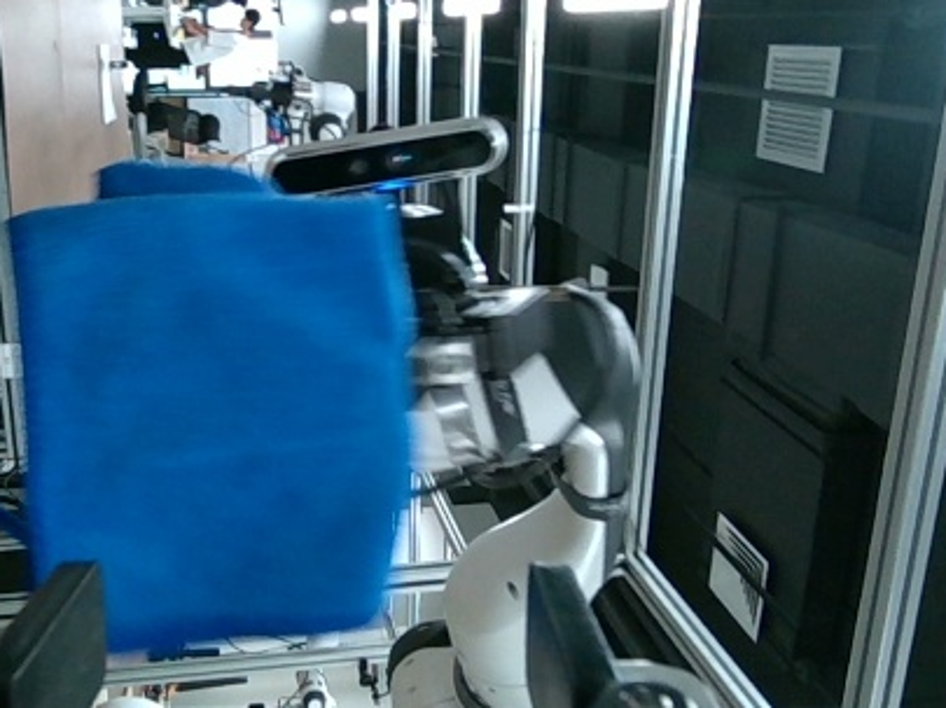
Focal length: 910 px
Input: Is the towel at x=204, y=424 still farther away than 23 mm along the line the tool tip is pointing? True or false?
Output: true
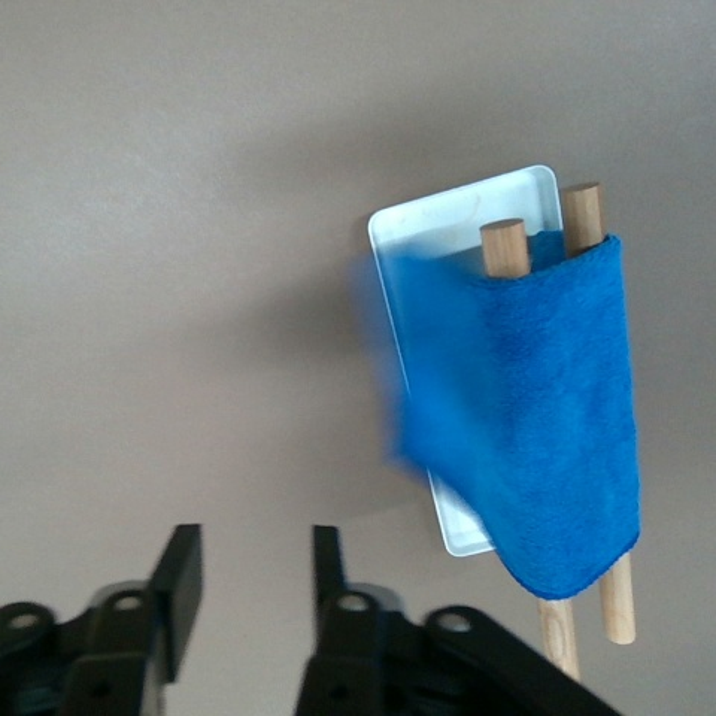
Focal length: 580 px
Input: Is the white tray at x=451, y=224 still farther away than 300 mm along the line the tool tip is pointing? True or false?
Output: false
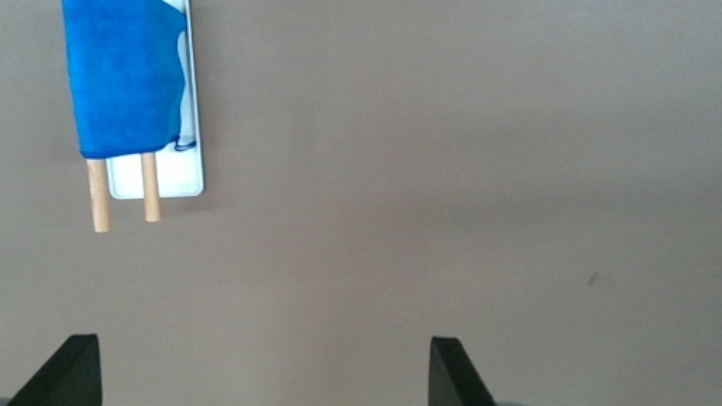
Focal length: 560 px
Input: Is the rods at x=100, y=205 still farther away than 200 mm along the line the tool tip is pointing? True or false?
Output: true
